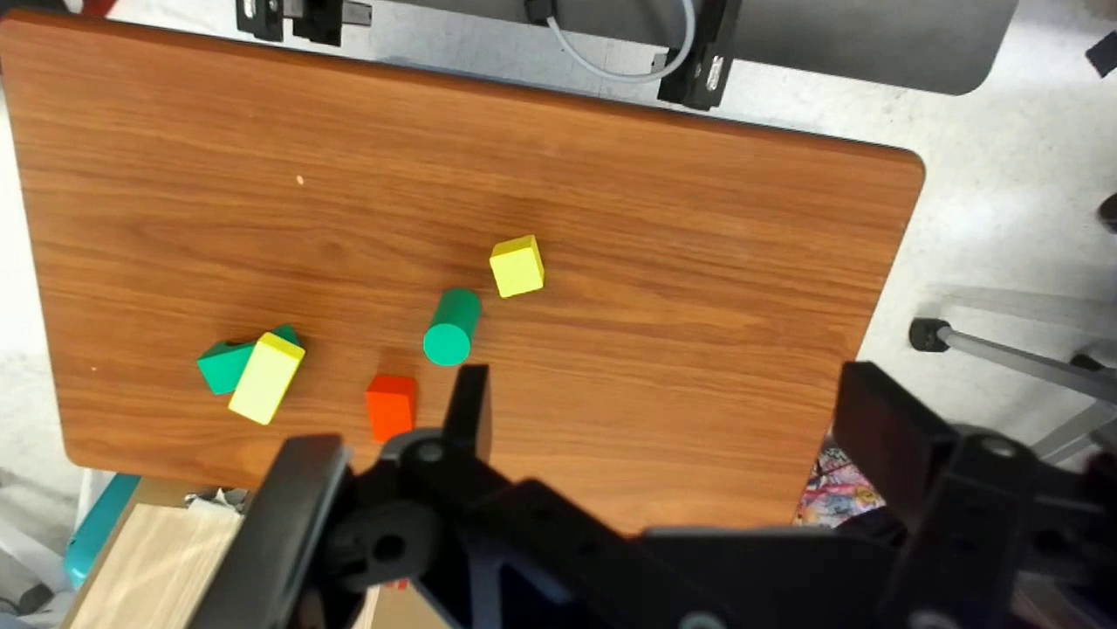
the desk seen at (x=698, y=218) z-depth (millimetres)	427
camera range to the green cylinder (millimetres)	394
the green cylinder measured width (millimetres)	27
